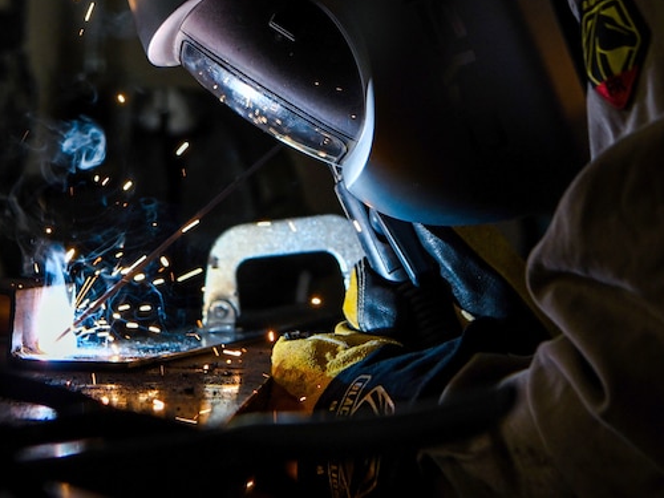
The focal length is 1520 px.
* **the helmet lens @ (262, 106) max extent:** 10.5 centimetres
